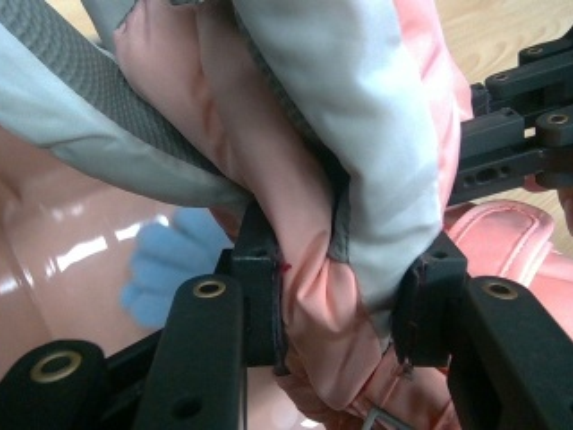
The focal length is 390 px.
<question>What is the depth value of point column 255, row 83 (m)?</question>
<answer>About 0.076 m.</answer>
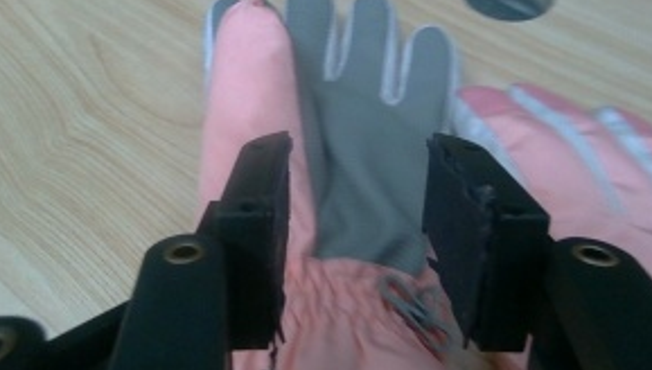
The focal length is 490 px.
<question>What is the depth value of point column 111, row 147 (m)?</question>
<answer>About 0.222 m.</answer>
